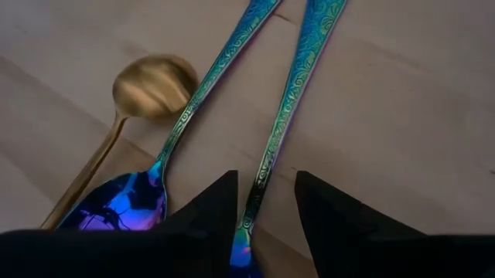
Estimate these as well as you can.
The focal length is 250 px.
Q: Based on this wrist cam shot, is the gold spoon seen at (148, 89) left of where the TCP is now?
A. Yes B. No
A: A.
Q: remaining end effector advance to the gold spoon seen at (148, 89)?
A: 1.5 cm
